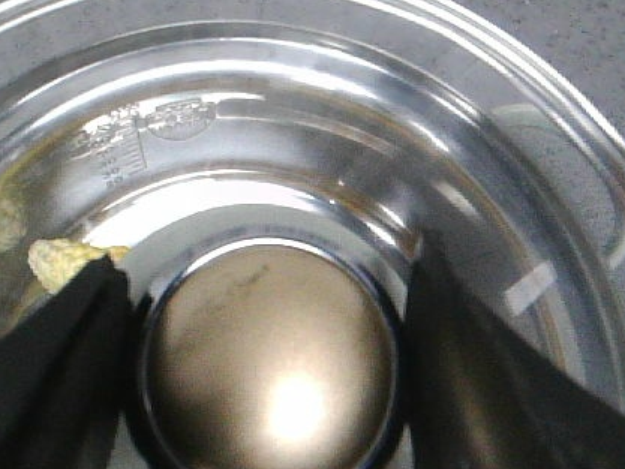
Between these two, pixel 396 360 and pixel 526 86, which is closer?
pixel 396 360

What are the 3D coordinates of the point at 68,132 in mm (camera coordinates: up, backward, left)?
(30, -212, 72)

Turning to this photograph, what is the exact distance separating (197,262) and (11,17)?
0.112m

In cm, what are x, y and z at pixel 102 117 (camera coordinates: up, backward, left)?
(3.4, -21.2, 6.2)

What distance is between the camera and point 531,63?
195 mm

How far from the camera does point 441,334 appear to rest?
0.352ft

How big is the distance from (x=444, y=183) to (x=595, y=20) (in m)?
0.296

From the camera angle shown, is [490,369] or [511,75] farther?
[511,75]

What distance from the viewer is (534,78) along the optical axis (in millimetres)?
195

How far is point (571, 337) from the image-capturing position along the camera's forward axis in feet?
0.704

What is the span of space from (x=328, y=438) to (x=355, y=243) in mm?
31

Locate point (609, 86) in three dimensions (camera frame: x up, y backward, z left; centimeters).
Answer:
(8.7, -43.5, -17.4)

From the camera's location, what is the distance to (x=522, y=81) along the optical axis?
0.196 metres

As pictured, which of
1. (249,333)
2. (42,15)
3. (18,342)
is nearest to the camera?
(18,342)

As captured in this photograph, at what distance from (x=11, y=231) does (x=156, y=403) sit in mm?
142

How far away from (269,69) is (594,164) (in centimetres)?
9.2

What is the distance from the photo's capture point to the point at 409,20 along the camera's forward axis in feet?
0.648

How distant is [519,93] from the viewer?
7.81 inches

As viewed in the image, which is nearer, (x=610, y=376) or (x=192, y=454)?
(x=192, y=454)

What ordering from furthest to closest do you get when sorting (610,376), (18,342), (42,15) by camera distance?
(610,376) → (42,15) → (18,342)

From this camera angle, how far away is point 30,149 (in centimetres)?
21.1

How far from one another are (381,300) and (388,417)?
0.017m

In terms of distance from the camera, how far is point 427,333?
4.42 inches
